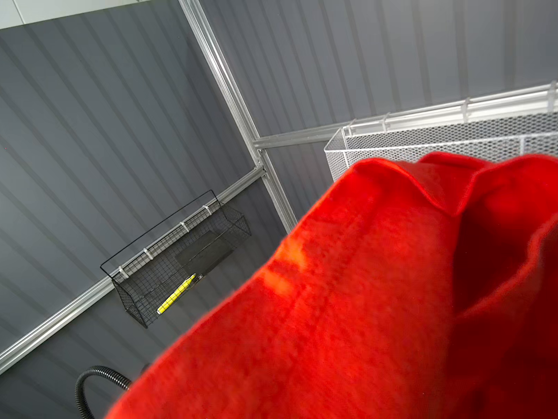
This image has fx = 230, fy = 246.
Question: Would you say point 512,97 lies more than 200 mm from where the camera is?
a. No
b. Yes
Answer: b

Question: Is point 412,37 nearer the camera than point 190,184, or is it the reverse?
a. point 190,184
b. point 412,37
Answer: b

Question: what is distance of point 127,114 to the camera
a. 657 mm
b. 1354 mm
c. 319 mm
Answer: a

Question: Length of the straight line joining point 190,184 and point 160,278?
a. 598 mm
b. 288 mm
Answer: b

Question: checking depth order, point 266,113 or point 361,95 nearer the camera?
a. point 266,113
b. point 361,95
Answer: b

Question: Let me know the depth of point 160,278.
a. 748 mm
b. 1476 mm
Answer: a

